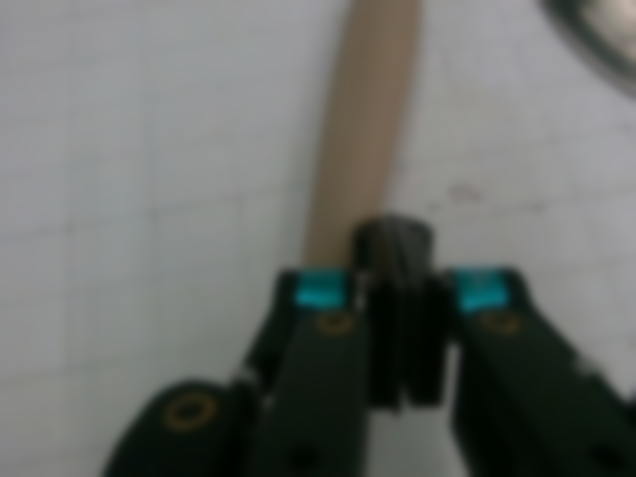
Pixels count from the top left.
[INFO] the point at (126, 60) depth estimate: 0.144 metres
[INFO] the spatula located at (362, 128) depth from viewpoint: 0.107 metres
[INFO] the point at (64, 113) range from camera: 0.139 metres
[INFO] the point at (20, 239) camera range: 0.125 metres
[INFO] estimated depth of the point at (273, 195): 0.124 metres
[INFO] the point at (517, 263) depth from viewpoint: 0.113 metres
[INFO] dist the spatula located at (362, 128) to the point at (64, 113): 0.096 metres
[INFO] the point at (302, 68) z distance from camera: 0.139 metres
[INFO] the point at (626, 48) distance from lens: 0.130 metres
